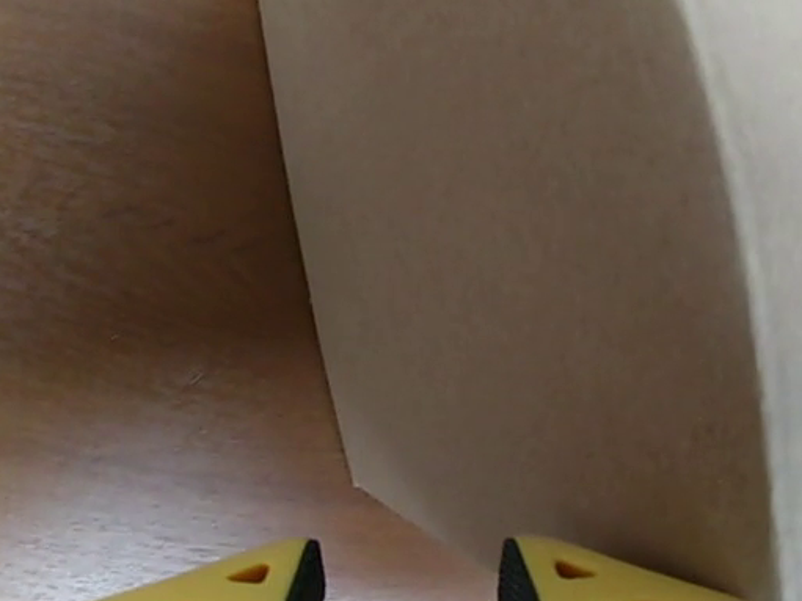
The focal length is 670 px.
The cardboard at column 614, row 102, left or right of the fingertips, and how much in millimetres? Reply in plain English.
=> Roughly 21 millimetres to the right for the cardboard at column 614, row 102.
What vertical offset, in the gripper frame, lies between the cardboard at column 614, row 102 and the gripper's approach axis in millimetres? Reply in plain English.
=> 63 millimetres up.
